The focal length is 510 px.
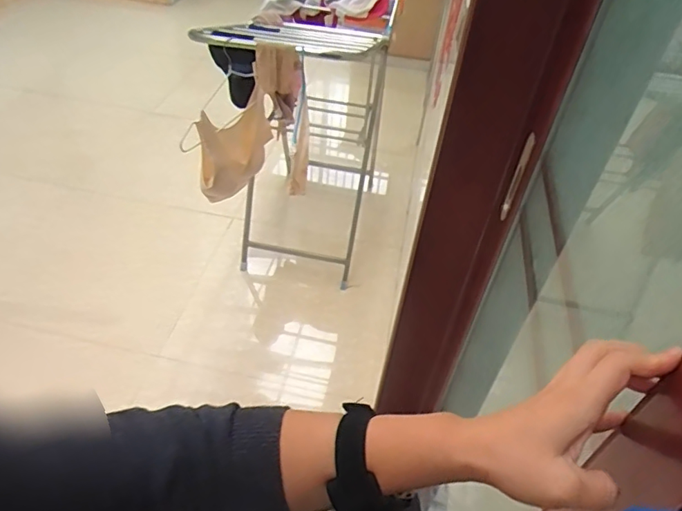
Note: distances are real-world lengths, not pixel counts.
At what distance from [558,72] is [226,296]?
5.175 feet

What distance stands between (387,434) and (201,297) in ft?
5.867

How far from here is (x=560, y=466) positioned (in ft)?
1.004

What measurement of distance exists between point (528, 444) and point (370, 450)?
100 mm

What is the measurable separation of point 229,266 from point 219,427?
1.712 metres

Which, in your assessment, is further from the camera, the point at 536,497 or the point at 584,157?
the point at 584,157

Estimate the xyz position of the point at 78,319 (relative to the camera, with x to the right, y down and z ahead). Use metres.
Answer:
(-0.990, 0.241, 1.886)

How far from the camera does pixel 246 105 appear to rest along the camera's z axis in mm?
1331

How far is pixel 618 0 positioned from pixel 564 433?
1.742ft

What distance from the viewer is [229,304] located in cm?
204.7

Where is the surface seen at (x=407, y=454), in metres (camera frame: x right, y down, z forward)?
(0.043, 0.132, 0.340)

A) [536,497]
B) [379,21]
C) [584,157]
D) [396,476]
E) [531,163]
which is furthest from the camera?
[379,21]

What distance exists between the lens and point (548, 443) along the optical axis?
0.314m

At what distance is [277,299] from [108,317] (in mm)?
658

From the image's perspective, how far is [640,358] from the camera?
33.0 centimetres

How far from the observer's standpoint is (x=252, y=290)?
6.876ft

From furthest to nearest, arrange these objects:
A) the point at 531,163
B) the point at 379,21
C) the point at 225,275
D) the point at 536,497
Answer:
1. the point at 225,275
2. the point at 379,21
3. the point at 531,163
4. the point at 536,497

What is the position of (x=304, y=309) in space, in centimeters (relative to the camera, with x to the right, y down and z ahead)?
(-14.8, 21.5, 201.7)

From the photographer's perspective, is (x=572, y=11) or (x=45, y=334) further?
(x=45, y=334)

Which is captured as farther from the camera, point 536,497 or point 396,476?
point 396,476

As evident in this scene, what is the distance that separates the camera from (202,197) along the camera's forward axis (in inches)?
89.22

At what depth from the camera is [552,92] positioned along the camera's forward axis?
748 millimetres

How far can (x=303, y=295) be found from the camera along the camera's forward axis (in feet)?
6.707
